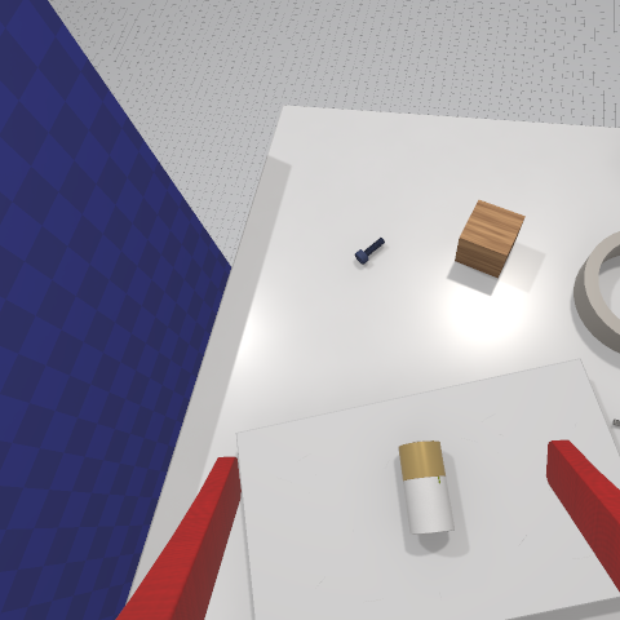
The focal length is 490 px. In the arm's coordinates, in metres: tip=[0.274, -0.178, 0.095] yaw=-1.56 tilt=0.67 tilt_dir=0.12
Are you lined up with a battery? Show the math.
Battery: at (425, 487)
Spot straight below the gripper: (399, 495)
Gap right in the image ~ 0.016 m
Gap up in the image ~ 0.003 m
Image right, in the arm's axes = (cos(yaw), sin(yaw)) = (cos(-1.56), sin(-1.56)) = (0.011, -1.000)
Image up, in the arm's axes = (-sin(yaw), cos(yaw)) = (1.000, 0.011)
Move = gap right * image right + gap up * image up = 0.016 * (0.011, -1.000) + 0.003 * (1.000, 0.011) = (0.003, -0.016) m
New position = tip + move = (0.274, -0.178) + (0.003, -0.016) = (0.277, -0.194) m
Length of the move = sqrt(0.003**2 + (-0.016)**2) = 0.016 m
Lined up (within 0.02 m)? 0.016 < 0.02, so yes
